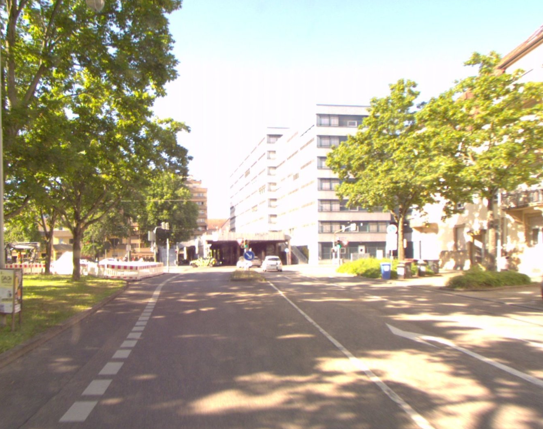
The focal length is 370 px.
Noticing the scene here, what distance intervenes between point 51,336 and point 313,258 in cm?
6482

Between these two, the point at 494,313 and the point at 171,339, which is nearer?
the point at 171,339

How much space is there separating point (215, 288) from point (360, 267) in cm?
1530

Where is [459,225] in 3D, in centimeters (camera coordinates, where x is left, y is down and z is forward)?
(-1500, 120, 3512)

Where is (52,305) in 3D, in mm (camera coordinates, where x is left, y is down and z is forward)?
(7056, 2881, 10533)

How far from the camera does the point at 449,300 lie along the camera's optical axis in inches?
588

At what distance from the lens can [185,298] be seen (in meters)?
13.7

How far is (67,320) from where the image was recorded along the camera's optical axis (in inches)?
322

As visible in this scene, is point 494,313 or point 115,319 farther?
point 494,313

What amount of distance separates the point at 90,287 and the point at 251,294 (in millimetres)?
8879

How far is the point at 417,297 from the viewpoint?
1554 cm

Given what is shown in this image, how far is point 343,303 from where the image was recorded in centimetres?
1314

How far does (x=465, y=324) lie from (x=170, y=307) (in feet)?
26.0

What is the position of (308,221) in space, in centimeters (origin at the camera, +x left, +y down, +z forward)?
(-593, 172, 7332)

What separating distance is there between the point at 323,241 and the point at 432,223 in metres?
31.8

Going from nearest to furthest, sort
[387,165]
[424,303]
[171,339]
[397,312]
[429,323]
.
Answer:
[171,339] → [429,323] → [397,312] → [424,303] → [387,165]

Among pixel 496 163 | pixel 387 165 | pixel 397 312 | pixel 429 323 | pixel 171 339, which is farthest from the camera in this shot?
pixel 387 165

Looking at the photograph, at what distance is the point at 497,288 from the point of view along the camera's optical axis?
18157mm

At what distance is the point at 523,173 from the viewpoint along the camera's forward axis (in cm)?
1828

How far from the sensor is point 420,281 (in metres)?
23.8

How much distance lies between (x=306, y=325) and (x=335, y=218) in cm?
6192

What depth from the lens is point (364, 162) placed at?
27734 mm

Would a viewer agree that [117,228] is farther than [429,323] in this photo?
Yes
